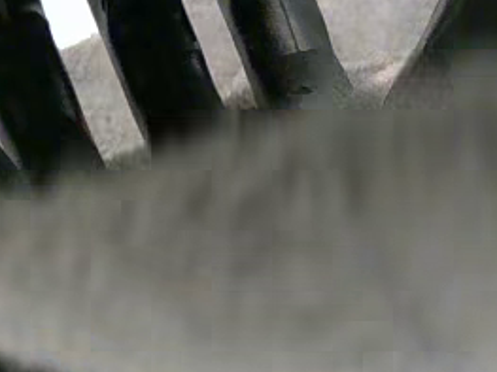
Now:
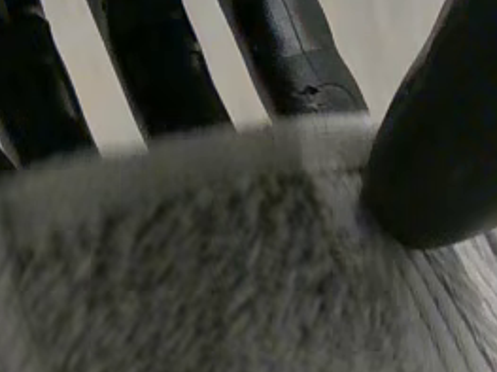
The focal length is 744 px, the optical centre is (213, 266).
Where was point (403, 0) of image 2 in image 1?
out of view
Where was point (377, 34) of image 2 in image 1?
out of view
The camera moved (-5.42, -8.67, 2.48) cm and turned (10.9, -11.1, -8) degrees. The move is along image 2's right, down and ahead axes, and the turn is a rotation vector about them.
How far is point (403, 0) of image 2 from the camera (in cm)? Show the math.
Match in image 1: out of view, so can't triangulate
Depth by eye ≈ 66.7 cm
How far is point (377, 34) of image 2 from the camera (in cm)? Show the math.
Match in image 1: out of view, so can't triangulate
Depth by eye ≈ 66.9 cm
